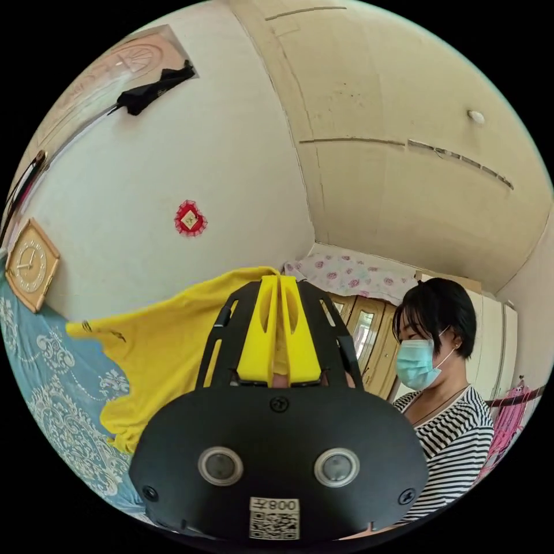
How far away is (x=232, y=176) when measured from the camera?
47.13 inches

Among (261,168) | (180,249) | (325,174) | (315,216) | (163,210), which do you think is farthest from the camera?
(315,216)

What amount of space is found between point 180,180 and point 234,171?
0.492 metres

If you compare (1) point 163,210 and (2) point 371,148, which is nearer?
(1) point 163,210

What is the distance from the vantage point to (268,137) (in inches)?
50.88

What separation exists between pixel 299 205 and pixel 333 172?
659 millimetres

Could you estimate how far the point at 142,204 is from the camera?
0.741 meters

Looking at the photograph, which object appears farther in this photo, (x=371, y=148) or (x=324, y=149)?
(x=324, y=149)

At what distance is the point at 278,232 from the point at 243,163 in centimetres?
93.3

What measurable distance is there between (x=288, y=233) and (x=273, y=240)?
33.6 cm

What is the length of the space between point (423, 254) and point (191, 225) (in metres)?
2.822

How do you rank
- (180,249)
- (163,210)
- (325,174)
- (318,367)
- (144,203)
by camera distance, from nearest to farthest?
(318,367)
(144,203)
(163,210)
(180,249)
(325,174)

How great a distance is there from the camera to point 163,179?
2.553 ft

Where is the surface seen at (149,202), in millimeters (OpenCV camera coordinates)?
(-833, -512, 771)

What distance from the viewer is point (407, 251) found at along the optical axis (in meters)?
1.939

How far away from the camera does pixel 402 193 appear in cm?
138.5

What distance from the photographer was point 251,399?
4.9cm

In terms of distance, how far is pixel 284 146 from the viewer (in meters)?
1.504

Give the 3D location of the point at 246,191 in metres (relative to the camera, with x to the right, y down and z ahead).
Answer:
(-0.305, -0.849, 1.373)

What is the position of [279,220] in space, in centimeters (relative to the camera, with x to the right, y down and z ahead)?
(0.4, -75.2, 190.0)

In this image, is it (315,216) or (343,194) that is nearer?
(343,194)

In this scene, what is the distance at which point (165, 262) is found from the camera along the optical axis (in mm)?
1026

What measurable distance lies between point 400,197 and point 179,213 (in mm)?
2257
